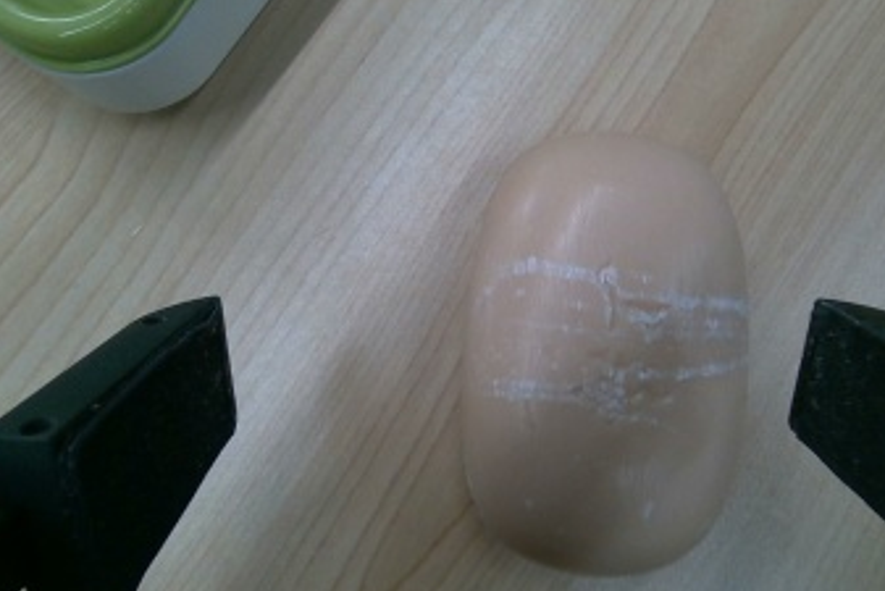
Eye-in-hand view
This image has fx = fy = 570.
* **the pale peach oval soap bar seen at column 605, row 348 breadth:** 5 centimetres.
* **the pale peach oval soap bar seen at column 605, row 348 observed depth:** 11 centimetres.
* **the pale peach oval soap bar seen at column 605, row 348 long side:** 9 centimetres.
